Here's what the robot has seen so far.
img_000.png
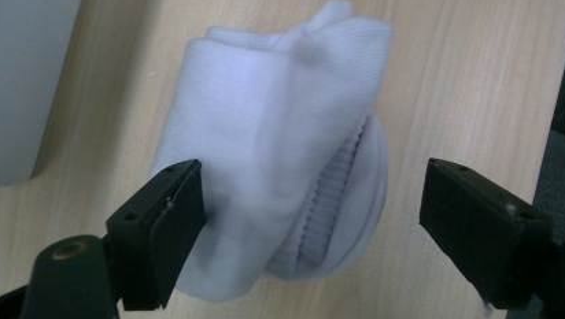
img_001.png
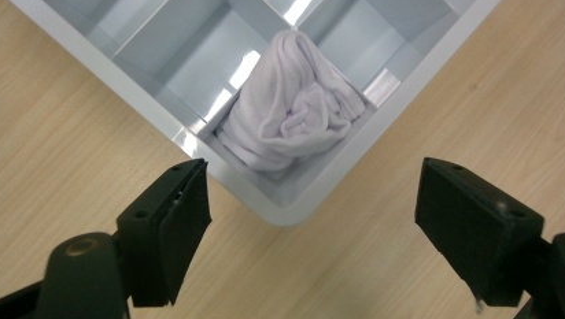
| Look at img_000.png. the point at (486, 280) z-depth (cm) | 7.0 |
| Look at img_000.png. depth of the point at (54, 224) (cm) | 12.8 |
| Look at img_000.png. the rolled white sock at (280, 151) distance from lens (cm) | 9.7 |
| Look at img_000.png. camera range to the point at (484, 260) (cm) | 7.1 |
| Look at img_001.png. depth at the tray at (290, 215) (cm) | 13.7 |
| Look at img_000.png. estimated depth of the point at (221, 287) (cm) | 9.8 |
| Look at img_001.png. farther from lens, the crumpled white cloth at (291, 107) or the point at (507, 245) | crumpled white cloth at (291, 107) |
